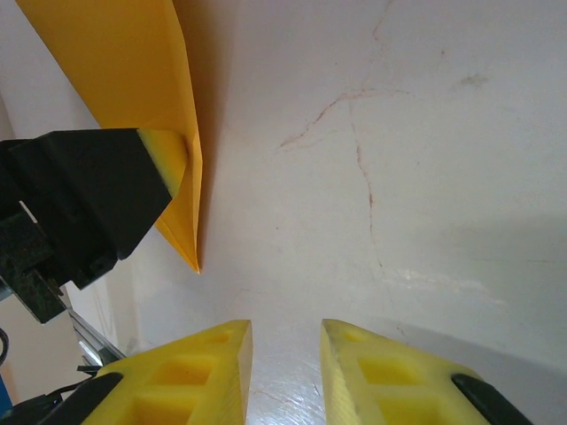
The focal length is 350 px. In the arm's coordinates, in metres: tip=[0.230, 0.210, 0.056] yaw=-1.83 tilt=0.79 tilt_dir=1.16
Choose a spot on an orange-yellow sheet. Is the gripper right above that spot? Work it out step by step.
Orange-yellow sheet: pixel (119, 49)
Where the gripper would land: (376, 275)
Gap right in the picture ≈ -0.153 m
Gap up in the picture ≈ 0.081 m
Picture right, in the arm's axes = (cos(yaw), sin(yaw)) = (cos(-1.83), sin(-1.83)) = (-0.256, -0.967)
Picture up, in the arm's axes = (-sin(yaw), cos(yaw)) = (0.967, -0.256)
Move = gap right × picture right + gap up × picture up = -0.153 × (-0.256, -0.967) + 0.081 × (0.967, -0.256) = (0.117, 0.127) m
Goal = tip + move = (0.230, 0.210) + (0.117, 0.127) = (0.347, 0.337) m
Length of the move = √(0.117² + 0.127²) = 0.173 m
Lined up (within 0.02 m)? 0.173 ≥ 0.02, so no
